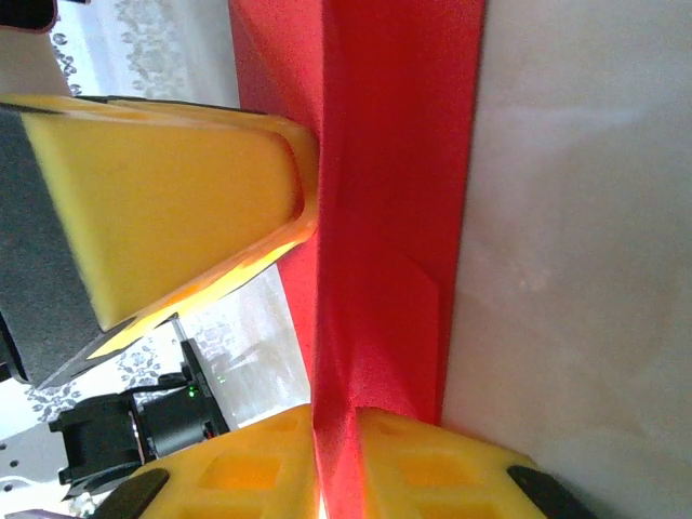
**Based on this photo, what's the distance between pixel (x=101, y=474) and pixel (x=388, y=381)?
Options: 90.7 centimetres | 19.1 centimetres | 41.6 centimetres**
41.6 centimetres

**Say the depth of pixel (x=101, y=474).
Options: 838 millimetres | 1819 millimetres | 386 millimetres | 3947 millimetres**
386 millimetres

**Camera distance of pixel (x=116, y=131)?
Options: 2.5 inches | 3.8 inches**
2.5 inches

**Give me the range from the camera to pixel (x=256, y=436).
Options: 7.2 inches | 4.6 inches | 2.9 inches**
2.9 inches

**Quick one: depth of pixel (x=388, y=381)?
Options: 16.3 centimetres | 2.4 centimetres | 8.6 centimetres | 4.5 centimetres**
8.6 centimetres

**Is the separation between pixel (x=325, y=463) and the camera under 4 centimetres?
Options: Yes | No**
No

